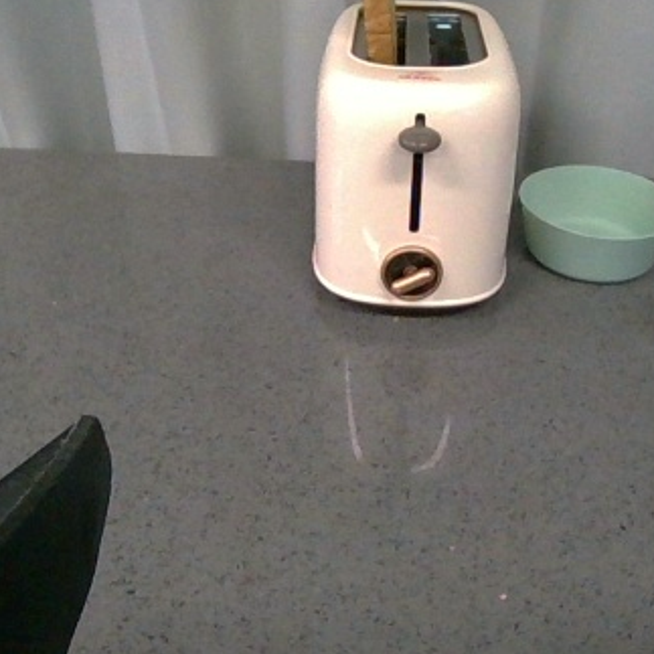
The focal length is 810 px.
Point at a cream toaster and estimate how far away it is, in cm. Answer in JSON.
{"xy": [418, 132], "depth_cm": 46.0}
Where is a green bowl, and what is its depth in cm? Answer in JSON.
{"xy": [624, 219], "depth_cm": 65.4}
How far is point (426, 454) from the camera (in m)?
0.44
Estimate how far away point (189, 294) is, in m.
0.58
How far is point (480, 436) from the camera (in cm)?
45.7
